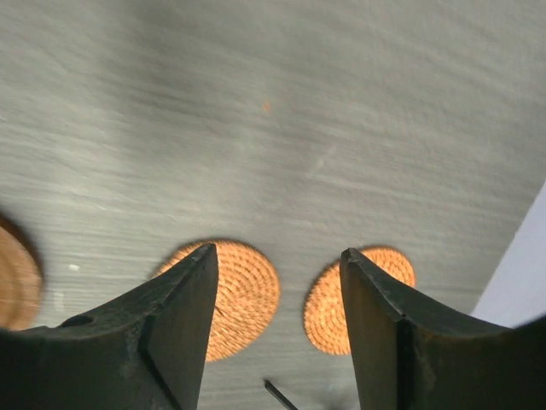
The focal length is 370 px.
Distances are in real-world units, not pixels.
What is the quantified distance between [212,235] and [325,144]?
9.6 cm

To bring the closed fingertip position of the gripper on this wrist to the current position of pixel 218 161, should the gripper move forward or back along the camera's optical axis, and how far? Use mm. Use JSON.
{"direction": "forward", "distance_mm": 77}

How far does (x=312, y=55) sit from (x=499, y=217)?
0.24 metres

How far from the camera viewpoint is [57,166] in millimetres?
199

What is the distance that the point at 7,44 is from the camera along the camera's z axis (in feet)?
0.56

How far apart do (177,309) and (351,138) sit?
0.19 m

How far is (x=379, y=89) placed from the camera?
242mm

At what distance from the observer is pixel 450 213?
311 mm

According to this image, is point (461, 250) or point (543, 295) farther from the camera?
point (543, 295)

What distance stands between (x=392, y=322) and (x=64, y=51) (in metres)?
0.19

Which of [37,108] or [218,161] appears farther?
[218,161]

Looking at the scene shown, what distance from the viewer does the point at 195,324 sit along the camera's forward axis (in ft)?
0.37

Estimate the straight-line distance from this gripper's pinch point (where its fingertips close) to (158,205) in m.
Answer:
0.11

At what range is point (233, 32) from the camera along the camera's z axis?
0.20 m

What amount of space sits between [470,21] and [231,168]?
18.9 cm

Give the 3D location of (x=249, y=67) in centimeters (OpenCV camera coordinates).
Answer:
(-1.3, -7.8, 21.0)

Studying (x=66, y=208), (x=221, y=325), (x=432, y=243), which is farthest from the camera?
(x=432, y=243)

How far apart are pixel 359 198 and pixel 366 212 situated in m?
0.01

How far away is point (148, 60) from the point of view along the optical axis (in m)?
0.19

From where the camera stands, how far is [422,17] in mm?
232

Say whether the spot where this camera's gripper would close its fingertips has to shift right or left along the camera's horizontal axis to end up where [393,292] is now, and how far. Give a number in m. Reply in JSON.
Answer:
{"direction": "right", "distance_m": 0.029}

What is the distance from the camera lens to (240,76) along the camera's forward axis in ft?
0.69

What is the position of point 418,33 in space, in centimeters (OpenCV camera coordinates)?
(9.4, -11.1, 23.6)

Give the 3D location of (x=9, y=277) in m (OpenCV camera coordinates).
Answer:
(-0.143, 0.039, 0.203)

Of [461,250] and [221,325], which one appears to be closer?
[221,325]

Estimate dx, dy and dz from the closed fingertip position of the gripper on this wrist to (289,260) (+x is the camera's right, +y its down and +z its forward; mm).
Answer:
(10, 22, 125)

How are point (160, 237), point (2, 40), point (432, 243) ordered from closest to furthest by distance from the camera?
point (2, 40) < point (160, 237) < point (432, 243)
